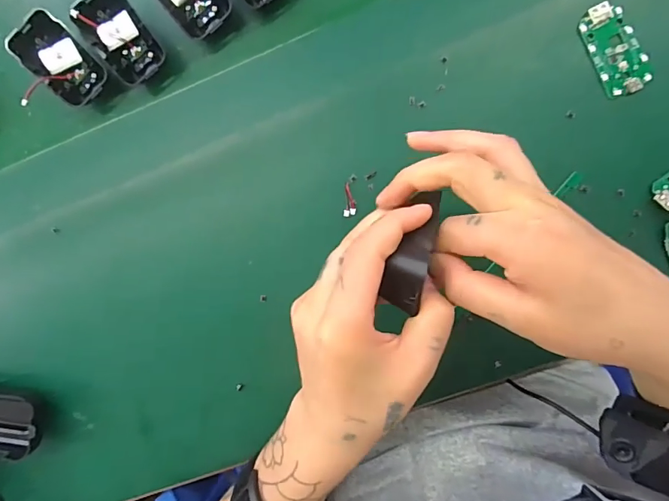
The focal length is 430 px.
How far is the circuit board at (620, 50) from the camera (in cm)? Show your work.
Opposite edges: (594, 5), (635, 94)
Physical size ≈ 6.8 cm
Size in the image = √((635 − 594)² + (94 − 5)²) = 98 px
Distance from the camera = focal length × physical size / size in the image = 430 × 6.8 / 98 = 29.8 cm
